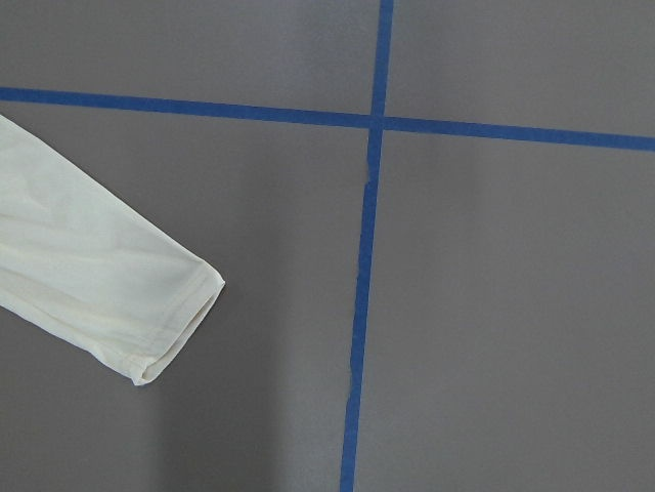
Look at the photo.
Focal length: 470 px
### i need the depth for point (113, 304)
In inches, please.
Approximately 13.5 in.

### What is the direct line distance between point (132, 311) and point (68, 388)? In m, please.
Around 0.077 m.

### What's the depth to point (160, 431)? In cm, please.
Approximately 34.8 cm.

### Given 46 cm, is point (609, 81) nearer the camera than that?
Yes

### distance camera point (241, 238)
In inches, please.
Roughly 13.8 in from the viewpoint.

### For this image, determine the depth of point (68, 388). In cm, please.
I'd say 34.8 cm.

